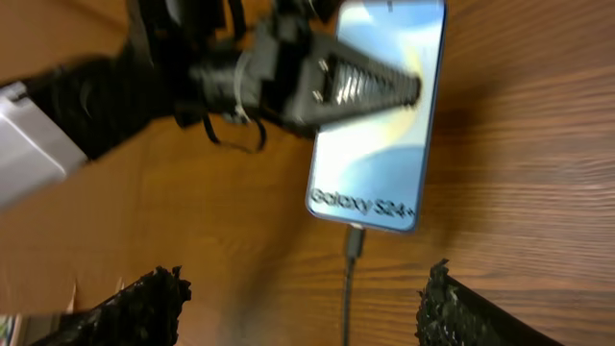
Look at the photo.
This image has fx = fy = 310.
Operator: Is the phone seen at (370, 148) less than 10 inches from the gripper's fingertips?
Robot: Yep.
